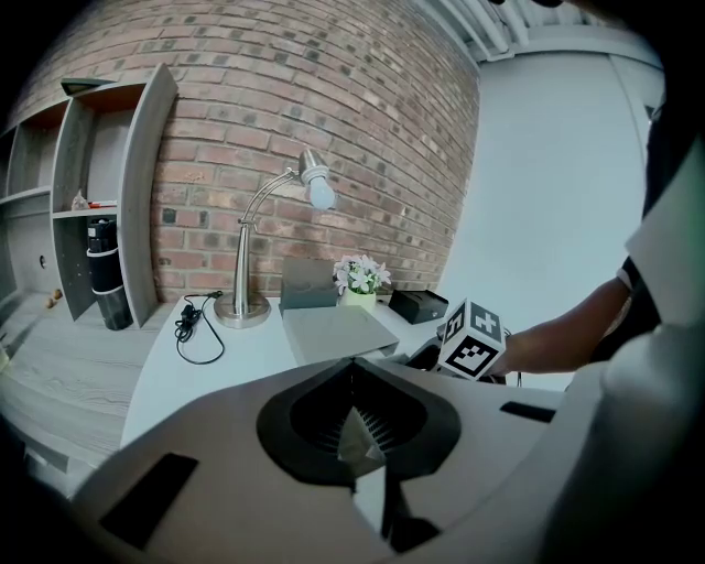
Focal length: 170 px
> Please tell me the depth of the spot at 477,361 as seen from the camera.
6.6 inches or so.
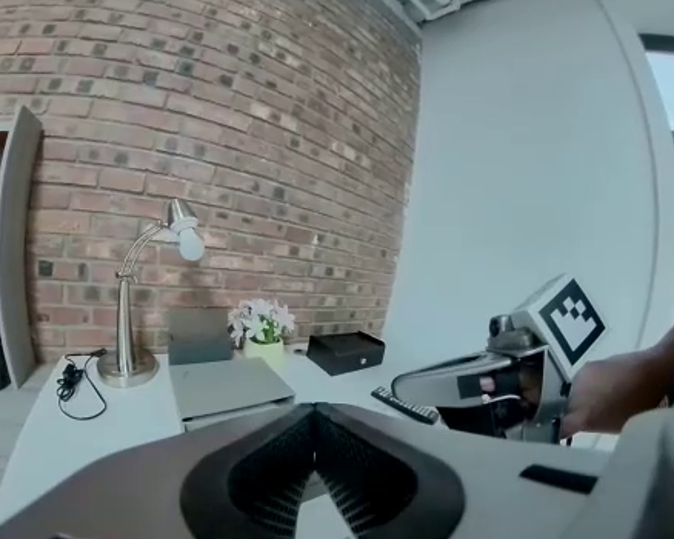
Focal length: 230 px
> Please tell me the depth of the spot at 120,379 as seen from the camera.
13.7 inches or so.
